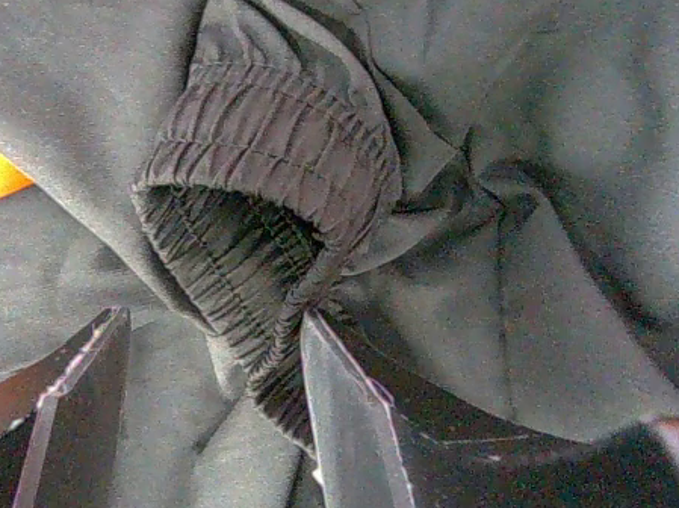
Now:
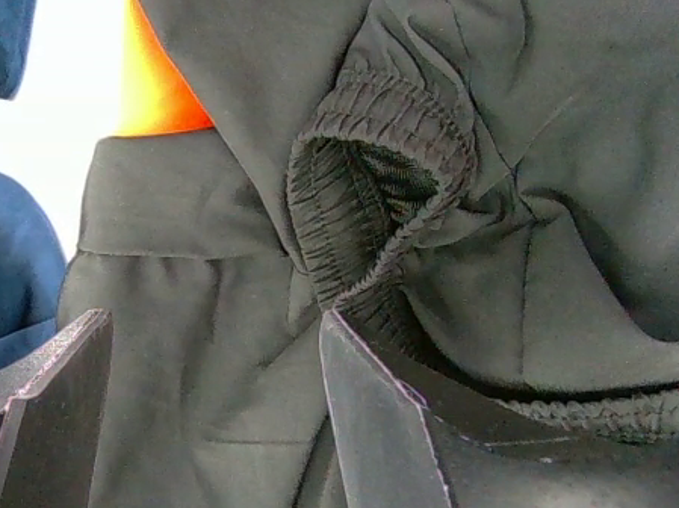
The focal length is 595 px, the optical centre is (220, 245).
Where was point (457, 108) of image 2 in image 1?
[353, 93]
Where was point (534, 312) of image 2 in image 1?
[521, 357]
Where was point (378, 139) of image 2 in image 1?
[227, 181]
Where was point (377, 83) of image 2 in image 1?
[231, 81]
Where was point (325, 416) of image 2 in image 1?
[285, 502]
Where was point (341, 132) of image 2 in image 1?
[177, 176]
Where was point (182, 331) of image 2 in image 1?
hidden
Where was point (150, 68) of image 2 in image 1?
out of view
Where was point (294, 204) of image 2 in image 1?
[172, 261]
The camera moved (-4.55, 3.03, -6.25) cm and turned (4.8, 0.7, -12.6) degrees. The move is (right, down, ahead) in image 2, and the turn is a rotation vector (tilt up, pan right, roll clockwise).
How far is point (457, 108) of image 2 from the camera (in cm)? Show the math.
In image 1: (353, 93)
Lens distortion: small
With the camera's turn undone = (353, 93) rotated by (-4.8, -0.7, 12.6) degrees = (367, 176)
Shift in x = 367 - 457 = -90 px
Pixels from centre = 367 - 220 = 147 px
Depth = (focal length · move right - pixels from centre · move ahead) / shift = (595 · (-4.55) - 147 · (-6.25)) / (-90) = (-2707.25 - (-918.75)) / (-90) = -1788.5 / (-90) = 19.9 cm
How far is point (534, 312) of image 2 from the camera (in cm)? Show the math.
In image 1: (521, 357)
Lens distortion: small
With the camera's turn undone = (521, 357) rotated by (-4.8, -0.7, 12.6) degrees = (481, 472)
Shift in y = 472 - 312 = 160 px
Pixels from centre = 472 - 245 = 227 px
Depth = (focal length · move down - pixels from centre · move ahead) / shift = (595 · 3.03 - 227 · (-6.25)) / 160 = (1802.85 - (-1418.75)) / 160 = 3221.6 / 160 = 20.1 cm
